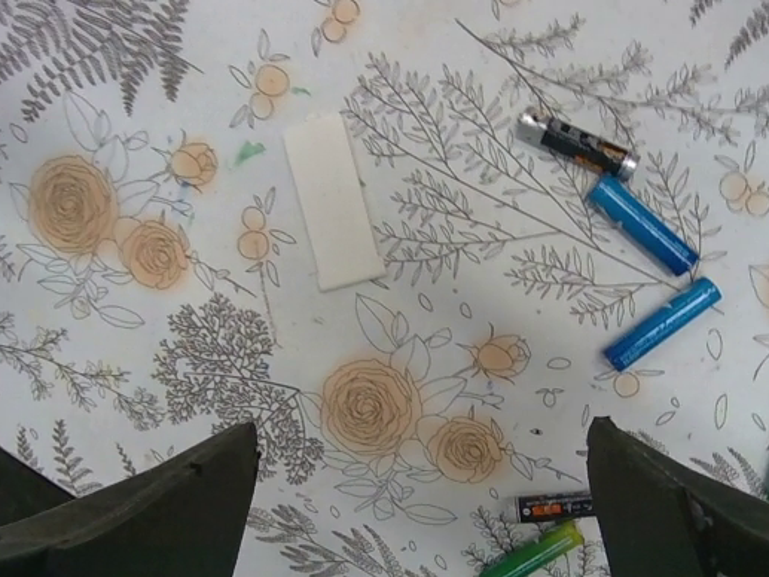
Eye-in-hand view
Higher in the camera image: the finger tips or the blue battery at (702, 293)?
the blue battery at (702, 293)
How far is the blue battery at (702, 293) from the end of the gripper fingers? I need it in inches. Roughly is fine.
4 inches
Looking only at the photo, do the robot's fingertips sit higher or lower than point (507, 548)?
higher
